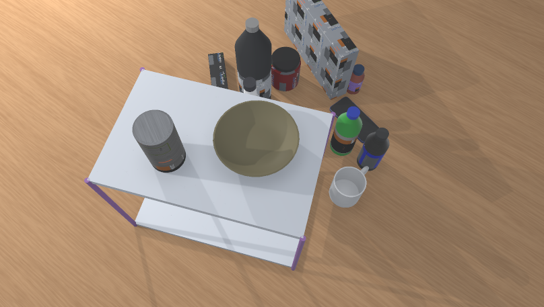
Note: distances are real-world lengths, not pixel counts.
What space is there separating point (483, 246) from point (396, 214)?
220mm

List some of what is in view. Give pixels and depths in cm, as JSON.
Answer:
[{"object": "bowl", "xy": [256, 138], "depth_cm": 78.8}, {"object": "bottle", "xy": [356, 79], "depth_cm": 113.8}, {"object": "can", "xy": [159, 140], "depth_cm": 65.4}]

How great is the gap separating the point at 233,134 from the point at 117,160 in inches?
8.71

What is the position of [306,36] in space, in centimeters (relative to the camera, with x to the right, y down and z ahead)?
(9.6, -33.0, 116.0)

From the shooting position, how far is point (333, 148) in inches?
43.42

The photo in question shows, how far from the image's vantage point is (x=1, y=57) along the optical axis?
124.6 centimetres

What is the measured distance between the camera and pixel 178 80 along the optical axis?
2.784 ft

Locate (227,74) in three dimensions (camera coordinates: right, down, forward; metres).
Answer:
(-0.133, -0.234, 1.226)

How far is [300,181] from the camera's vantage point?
2.482 ft

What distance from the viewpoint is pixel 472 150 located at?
1.127m

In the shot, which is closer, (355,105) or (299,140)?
(299,140)

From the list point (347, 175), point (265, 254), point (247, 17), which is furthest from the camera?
point (247, 17)

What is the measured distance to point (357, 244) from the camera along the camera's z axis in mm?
1014

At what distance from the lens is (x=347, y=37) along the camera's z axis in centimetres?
104.2

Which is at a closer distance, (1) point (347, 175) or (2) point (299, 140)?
(2) point (299, 140)

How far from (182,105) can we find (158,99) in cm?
5.1

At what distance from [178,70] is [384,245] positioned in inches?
30.03

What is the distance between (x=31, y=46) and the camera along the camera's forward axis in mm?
1264
